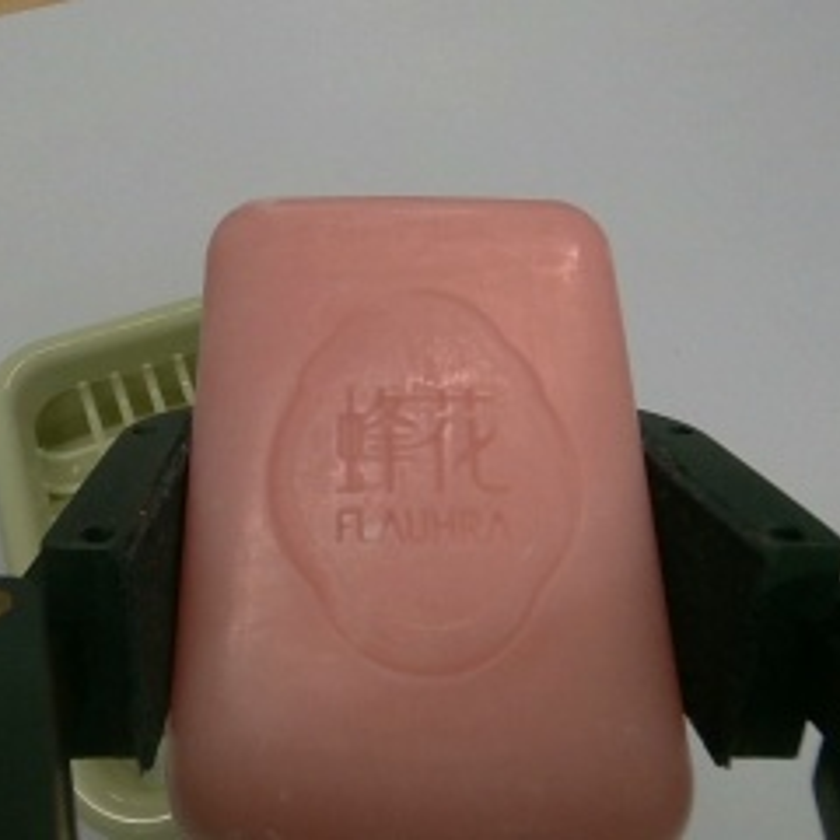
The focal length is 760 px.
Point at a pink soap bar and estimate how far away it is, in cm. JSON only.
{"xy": [428, 684], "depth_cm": 7.2}
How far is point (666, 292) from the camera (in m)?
0.252
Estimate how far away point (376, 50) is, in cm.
31.8
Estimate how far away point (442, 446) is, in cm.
8.0
